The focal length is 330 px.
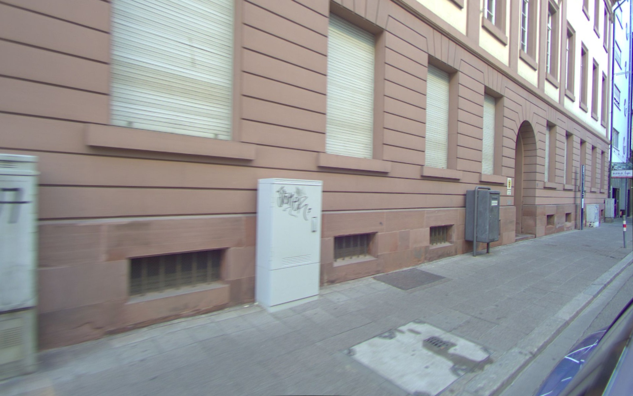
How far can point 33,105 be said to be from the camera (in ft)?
8.72

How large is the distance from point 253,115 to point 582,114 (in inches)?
688

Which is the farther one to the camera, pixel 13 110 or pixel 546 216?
pixel 546 216

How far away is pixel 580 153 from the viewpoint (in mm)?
14907

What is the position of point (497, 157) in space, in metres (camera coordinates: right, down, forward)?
(5.21, -0.98, 9.23)

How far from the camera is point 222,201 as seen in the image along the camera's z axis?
372 cm

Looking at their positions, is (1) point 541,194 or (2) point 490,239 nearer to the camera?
(2) point 490,239

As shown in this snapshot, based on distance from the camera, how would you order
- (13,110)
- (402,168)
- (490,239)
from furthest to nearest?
(490,239) → (402,168) → (13,110)

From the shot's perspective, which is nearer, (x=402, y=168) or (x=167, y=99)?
(x=167, y=99)

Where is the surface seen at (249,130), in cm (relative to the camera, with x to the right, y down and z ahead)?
(-75, -73, 391)

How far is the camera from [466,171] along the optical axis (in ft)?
25.0

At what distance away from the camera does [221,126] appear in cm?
396

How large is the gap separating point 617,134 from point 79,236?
29388 mm

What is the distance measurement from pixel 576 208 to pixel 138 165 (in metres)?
17.3

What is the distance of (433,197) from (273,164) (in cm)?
394

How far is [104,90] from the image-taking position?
9.72 ft

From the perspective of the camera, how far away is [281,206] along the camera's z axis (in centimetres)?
379

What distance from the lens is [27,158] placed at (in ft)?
7.68

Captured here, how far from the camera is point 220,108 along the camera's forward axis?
12.9 feet

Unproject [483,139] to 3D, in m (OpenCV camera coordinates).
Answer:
(4.56, -1.40, 8.72)

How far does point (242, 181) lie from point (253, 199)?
0.25 meters

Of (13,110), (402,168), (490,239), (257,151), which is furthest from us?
(490,239)

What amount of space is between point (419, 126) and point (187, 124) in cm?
434
